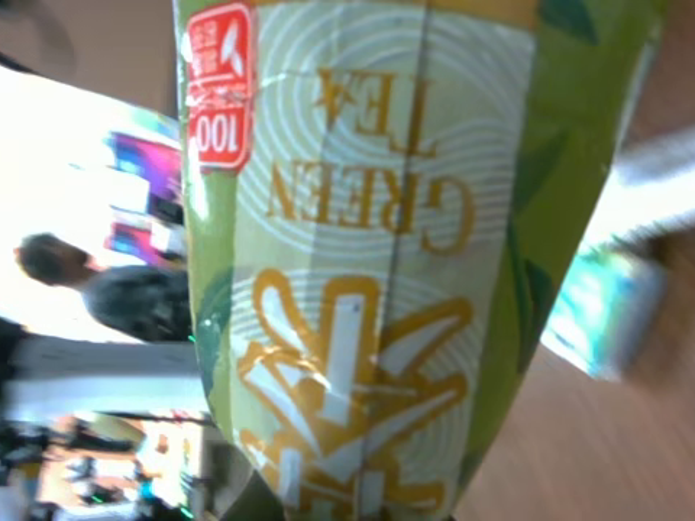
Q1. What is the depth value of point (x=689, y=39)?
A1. That's 284 millimetres.

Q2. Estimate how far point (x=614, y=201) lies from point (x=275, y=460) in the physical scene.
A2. Around 311 millimetres.

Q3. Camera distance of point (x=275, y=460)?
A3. That's 64 millimetres.

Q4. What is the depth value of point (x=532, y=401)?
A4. It's 347 millimetres away.

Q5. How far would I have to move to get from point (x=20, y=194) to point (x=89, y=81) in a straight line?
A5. Roughly 2298 millimetres in a straight line.

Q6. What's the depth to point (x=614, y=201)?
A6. It's 306 millimetres away.

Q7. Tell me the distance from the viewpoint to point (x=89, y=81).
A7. Looks like 735 millimetres.

